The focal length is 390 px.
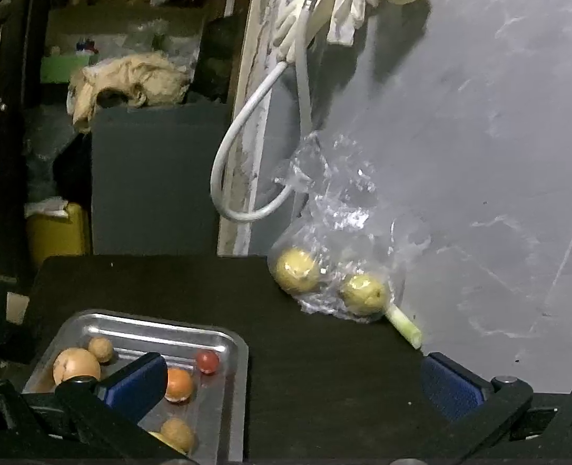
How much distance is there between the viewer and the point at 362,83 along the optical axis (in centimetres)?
61.1

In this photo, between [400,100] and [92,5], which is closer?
[400,100]

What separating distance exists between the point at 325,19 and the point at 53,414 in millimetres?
661

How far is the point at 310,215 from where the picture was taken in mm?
522

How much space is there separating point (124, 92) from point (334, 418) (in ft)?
4.257

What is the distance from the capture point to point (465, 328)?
396 millimetres

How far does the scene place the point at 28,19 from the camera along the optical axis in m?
1.140

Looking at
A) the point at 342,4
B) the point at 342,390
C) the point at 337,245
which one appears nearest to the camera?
the point at 342,390

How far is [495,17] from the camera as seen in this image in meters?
0.339

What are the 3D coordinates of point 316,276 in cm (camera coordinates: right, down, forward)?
(3.9, 5.7, 50.6)

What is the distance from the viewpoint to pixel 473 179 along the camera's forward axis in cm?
39.3

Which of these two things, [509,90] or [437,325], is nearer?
[509,90]

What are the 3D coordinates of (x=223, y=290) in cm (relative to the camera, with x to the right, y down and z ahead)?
(-8.3, 7.7, 51.6)

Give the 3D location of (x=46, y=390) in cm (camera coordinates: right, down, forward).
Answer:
(-22.7, 14.3, 29.8)

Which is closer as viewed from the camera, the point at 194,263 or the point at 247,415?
the point at 247,415

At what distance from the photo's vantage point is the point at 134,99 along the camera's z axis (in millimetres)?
1297

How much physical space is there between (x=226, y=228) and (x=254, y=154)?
188 mm

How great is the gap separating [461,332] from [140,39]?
6.314 feet

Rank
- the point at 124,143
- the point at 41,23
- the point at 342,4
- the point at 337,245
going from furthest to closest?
the point at 41,23, the point at 124,143, the point at 342,4, the point at 337,245

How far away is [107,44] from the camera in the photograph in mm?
1661

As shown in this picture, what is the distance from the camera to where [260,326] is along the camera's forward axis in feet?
1.517

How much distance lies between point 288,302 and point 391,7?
1.535ft

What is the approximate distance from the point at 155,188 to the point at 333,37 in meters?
0.776
